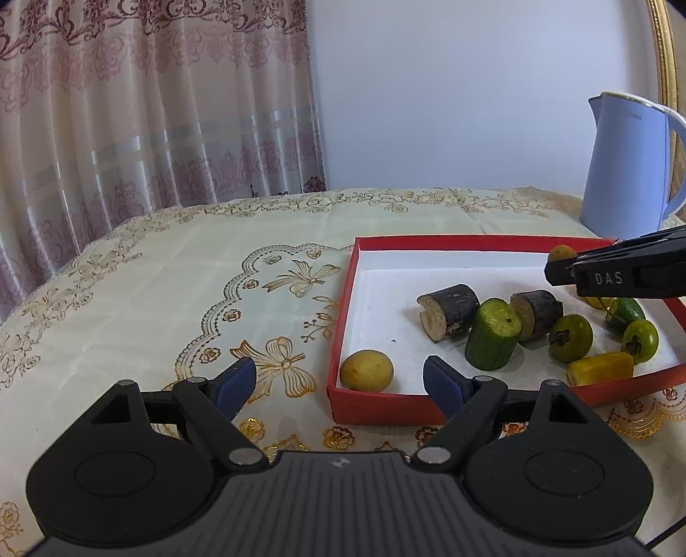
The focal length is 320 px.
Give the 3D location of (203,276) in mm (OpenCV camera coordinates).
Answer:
(-158, -10, 348)

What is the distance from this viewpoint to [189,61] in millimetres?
671

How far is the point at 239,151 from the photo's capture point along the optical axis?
93.9 centimetres

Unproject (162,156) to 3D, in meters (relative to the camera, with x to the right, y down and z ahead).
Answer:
(-0.512, -0.370, 0.767)

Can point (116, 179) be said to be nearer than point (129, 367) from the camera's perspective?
No

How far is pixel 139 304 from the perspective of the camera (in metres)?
0.306

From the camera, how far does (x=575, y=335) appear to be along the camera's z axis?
0.573 feet

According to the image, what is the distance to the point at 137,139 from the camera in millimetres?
646

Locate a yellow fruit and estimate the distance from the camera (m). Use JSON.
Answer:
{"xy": [367, 370], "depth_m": 0.179}

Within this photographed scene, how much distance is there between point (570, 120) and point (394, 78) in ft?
2.165

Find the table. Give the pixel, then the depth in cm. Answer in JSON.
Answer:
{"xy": [171, 274], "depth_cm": 35.9}

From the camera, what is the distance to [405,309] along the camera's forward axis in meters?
0.264

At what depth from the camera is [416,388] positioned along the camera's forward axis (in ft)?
0.638

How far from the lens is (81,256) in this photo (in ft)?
1.534

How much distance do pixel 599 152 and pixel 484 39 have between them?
0.774 metres

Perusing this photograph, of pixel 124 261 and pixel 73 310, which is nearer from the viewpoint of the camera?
pixel 73 310

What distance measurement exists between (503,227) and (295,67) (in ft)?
3.594

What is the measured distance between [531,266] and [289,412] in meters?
0.278

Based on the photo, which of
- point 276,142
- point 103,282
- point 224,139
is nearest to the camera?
point 103,282
